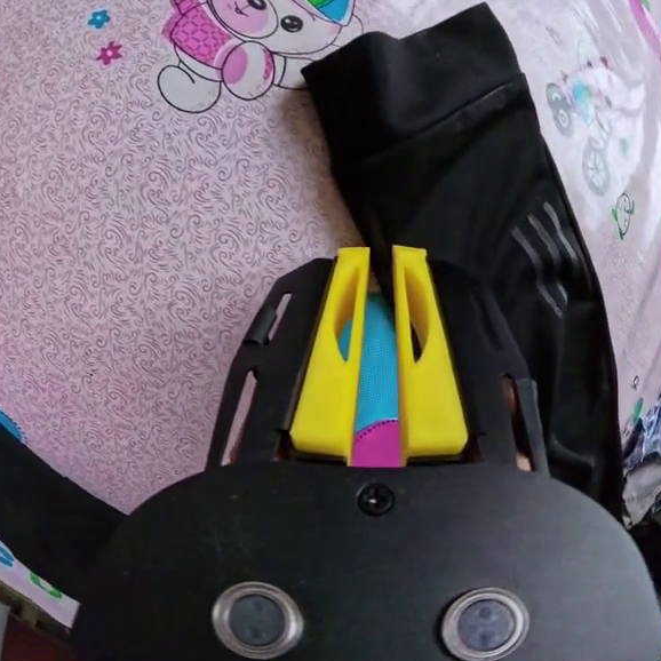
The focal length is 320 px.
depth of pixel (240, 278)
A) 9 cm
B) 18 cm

B

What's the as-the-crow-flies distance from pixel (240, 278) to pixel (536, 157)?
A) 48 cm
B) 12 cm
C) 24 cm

C

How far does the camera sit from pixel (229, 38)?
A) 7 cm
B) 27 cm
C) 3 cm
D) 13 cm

D

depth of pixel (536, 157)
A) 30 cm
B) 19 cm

B

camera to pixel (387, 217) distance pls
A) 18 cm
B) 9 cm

A

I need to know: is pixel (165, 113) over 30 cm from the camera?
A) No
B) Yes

A

